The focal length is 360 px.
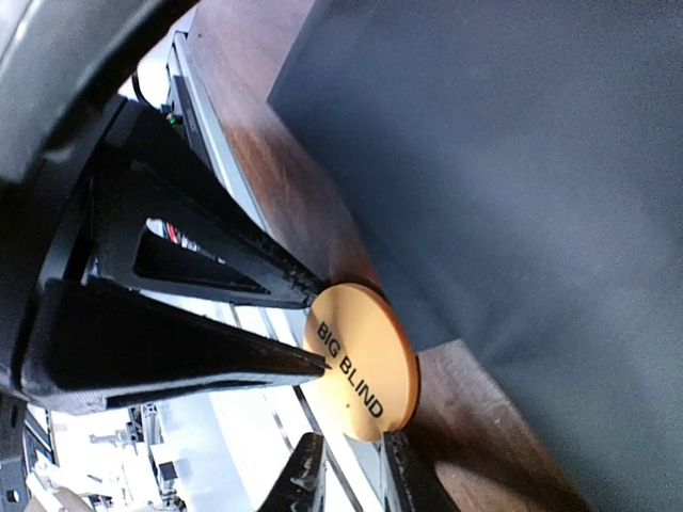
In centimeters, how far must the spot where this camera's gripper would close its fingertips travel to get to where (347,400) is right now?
1.4

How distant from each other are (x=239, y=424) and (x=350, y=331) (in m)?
0.132

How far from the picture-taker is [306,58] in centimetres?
9.0

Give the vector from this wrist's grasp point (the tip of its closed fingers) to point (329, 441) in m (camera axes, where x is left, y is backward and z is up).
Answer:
(0.008, -0.029, -0.014)

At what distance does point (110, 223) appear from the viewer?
8.0cm

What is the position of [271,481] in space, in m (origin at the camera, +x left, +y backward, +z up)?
(0.039, -0.162, -0.121)

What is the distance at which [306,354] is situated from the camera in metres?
0.093

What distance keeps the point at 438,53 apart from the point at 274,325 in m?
0.120

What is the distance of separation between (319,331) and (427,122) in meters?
0.071

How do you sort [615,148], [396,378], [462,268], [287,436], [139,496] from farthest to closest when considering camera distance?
[139,496] > [287,436] > [396,378] > [462,268] > [615,148]

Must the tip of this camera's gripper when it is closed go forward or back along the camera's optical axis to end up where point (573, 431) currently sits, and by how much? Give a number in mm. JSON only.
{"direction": "back", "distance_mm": 44}

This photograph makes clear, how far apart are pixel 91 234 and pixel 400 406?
3.73 inches

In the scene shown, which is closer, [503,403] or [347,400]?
[503,403]

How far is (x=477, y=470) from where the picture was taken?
7.2cm

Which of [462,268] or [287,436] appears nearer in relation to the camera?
[462,268]

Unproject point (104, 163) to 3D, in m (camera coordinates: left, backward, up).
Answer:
(0.053, -0.065, 0.019)

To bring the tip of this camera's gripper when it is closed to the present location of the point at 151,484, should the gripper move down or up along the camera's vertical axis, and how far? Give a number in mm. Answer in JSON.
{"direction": "down", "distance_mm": 457}

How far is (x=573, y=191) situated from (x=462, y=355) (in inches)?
1.81

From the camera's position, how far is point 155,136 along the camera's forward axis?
73mm

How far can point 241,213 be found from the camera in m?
0.091

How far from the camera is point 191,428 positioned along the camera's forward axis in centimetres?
29.0

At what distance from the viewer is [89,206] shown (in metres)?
0.071

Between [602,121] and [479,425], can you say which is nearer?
[602,121]

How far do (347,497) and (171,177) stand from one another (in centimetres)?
12.2

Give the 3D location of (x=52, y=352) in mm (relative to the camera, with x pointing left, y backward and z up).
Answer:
(45, -41, -15)

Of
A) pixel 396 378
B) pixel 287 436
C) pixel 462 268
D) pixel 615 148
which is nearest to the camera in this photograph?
pixel 615 148

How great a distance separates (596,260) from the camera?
45 mm
